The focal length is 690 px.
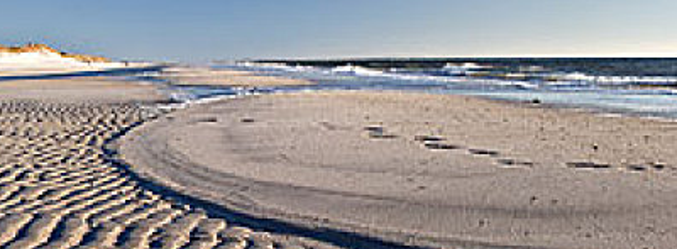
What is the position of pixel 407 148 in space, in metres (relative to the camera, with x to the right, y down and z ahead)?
(0.73, 0.29, 8.59)

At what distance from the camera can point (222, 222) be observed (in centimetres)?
514

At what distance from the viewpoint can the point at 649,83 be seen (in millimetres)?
30871

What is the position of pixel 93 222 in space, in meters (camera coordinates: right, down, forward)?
(-1.79, 0.72, 4.87)

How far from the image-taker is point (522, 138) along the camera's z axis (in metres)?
10.1

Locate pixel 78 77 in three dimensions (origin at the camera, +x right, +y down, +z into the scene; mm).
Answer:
(-12830, -2447, 32881)

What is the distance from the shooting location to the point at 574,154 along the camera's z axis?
8548mm

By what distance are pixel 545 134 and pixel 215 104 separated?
734 cm

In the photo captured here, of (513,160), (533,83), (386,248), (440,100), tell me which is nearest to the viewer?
(386,248)

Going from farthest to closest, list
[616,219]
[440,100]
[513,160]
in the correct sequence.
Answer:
[440,100] → [513,160] → [616,219]

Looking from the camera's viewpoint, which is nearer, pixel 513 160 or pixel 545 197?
pixel 545 197

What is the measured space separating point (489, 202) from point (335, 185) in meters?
1.26

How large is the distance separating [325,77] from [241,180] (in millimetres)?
30970

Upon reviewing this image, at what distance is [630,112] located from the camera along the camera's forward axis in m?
15.7

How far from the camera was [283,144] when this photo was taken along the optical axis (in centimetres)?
868

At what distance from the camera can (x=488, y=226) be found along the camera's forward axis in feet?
17.2

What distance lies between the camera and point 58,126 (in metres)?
10.8

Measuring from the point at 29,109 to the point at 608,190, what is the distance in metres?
11.1

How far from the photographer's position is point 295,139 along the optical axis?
360 inches

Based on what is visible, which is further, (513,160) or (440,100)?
(440,100)

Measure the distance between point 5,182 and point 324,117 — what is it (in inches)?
272

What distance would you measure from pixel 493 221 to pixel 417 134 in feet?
15.5

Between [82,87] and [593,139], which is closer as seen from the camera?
[593,139]
